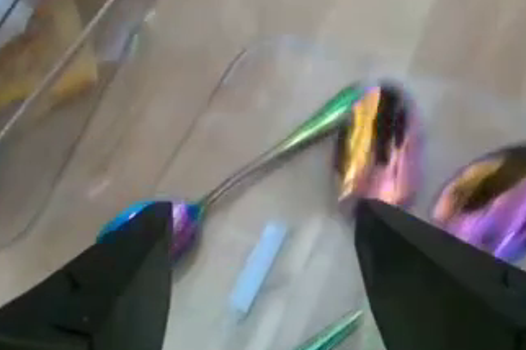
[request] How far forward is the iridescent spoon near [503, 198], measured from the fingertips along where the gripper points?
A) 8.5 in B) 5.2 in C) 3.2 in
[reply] C
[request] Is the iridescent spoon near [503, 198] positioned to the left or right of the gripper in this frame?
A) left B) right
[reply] B
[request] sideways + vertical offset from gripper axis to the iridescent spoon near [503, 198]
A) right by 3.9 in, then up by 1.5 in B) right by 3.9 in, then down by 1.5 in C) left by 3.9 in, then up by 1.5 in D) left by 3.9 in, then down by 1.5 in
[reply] B
